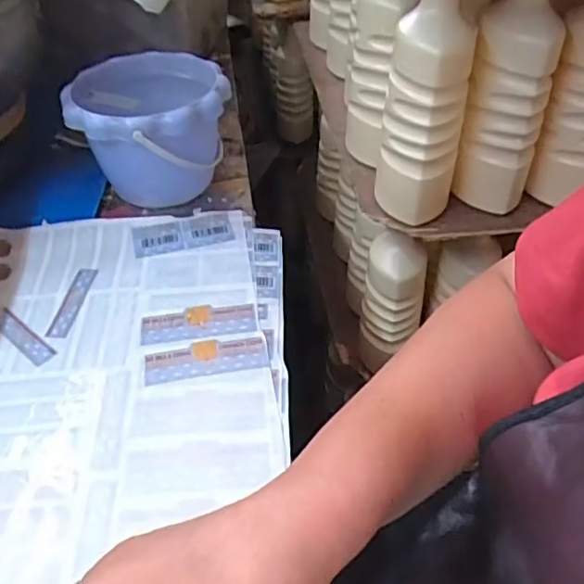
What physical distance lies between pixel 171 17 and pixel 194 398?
0.481 m

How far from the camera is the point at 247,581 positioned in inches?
8.30

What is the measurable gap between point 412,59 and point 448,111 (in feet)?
0.175

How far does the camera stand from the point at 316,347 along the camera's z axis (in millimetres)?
1285

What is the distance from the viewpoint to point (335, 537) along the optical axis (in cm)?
22.7

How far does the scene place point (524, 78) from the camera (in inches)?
19.98

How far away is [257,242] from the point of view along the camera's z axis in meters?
0.578

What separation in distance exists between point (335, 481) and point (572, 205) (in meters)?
0.180

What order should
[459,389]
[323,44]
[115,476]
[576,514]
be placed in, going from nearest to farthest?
[576,514] → [459,389] → [115,476] → [323,44]

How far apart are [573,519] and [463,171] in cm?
45.7

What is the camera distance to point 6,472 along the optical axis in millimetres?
398

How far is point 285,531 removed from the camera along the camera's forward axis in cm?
22.2

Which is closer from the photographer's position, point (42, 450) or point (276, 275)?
point (42, 450)

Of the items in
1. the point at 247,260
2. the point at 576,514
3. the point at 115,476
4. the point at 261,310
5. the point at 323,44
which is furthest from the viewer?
the point at 323,44

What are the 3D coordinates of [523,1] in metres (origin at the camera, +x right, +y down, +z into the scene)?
(0.184, -0.231, 0.475)

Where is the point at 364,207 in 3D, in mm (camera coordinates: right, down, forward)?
(77, -89, 629)

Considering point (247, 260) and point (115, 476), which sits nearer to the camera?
point (115, 476)

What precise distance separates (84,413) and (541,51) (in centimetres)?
47.0

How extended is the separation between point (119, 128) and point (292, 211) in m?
0.603

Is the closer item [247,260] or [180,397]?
[180,397]

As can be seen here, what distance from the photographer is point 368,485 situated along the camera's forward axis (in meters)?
0.243

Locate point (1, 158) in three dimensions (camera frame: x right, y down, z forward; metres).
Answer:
(-0.306, -0.141, 0.629)

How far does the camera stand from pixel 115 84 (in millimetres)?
618
